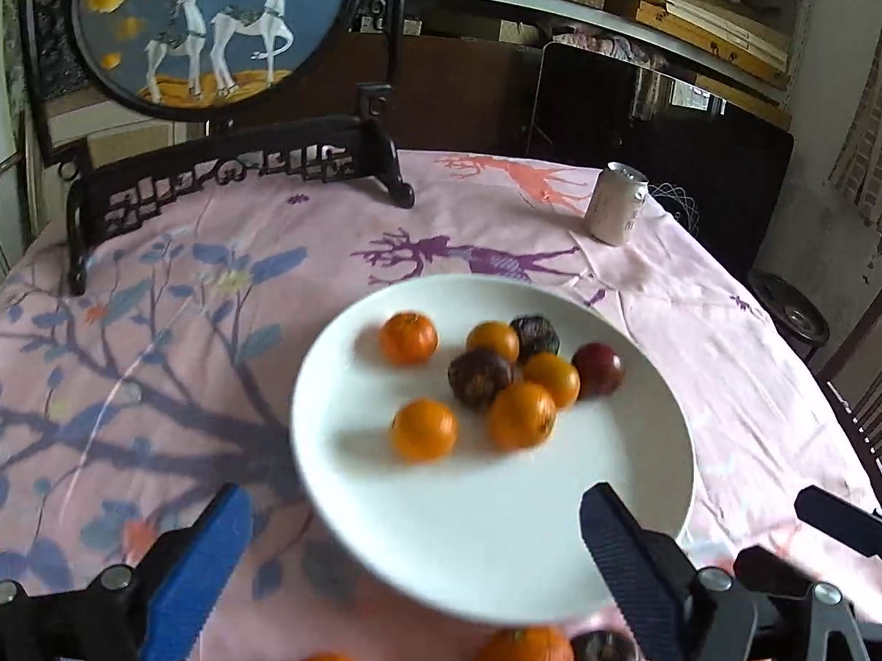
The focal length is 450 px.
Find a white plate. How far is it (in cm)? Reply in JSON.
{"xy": [477, 533], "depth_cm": 23.1}
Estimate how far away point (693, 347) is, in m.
0.366
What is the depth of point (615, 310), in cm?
38.7
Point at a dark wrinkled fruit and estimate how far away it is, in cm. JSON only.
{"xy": [477, 375], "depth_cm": 27.4}
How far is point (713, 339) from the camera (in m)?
0.379
